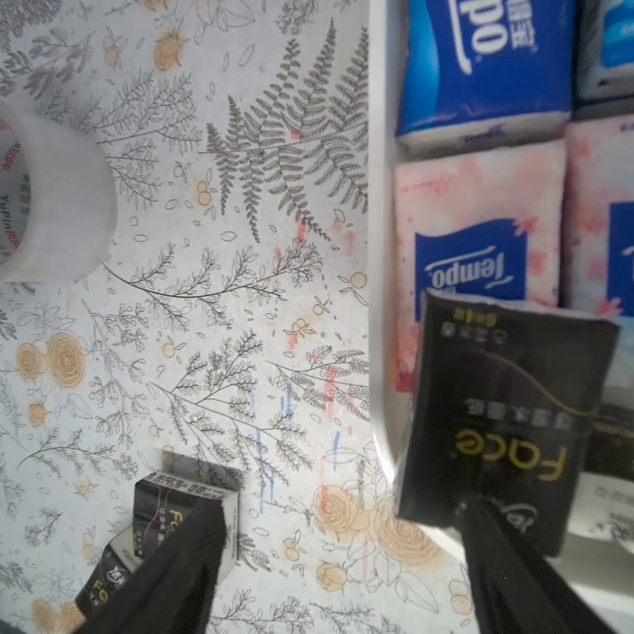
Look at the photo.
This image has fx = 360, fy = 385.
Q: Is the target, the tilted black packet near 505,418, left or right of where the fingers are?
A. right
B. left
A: A
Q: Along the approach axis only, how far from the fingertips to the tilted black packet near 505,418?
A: 0.6 cm
